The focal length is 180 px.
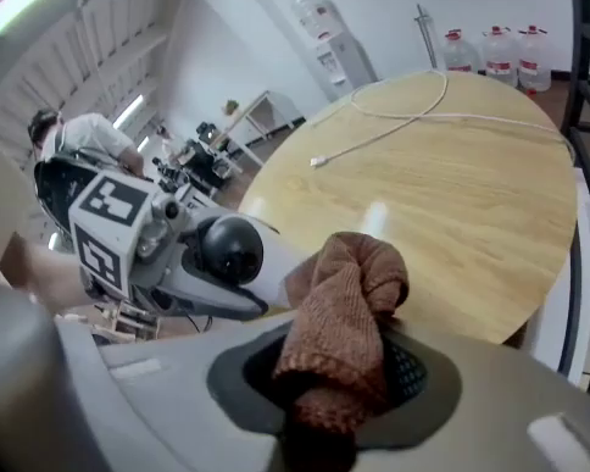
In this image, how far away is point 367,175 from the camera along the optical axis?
23.3cm

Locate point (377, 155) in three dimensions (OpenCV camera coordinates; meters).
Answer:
(0.117, -0.118, 0.237)

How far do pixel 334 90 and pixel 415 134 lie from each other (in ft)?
6.62

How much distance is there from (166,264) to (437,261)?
0.23 metres

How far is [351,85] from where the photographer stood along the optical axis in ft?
4.55

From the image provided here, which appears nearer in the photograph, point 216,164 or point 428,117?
point 428,117

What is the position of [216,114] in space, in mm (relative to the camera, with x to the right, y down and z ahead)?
(-1607, -2281, 3142)

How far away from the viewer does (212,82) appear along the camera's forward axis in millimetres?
2412

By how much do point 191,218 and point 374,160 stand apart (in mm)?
247

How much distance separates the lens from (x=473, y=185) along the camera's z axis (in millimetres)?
125

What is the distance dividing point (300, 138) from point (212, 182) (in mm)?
4014

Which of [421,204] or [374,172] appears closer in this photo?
[421,204]

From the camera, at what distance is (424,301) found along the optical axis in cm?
12.3

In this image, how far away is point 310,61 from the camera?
4.743ft

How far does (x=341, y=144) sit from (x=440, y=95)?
7.92 inches

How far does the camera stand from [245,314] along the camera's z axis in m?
0.15

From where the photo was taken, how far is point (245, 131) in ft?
10.80

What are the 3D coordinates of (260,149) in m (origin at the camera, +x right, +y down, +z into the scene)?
(-0.658, -1.519, 3.143)

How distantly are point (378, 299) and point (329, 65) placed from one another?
6.681 feet

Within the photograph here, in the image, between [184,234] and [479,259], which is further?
[184,234]

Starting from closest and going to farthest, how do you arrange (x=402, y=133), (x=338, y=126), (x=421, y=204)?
(x=421, y=204), (x=402, y=133), (x=338, y=126)

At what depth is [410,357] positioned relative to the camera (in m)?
0.06

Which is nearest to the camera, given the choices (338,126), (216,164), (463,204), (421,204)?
(463,204)
